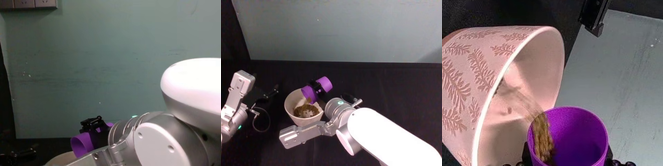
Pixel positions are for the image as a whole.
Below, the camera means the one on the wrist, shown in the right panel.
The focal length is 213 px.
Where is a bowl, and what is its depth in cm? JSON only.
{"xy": [461, 87], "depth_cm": 13.0}
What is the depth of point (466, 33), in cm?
16.6
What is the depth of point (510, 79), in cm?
24.4
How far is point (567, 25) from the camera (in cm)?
42.7
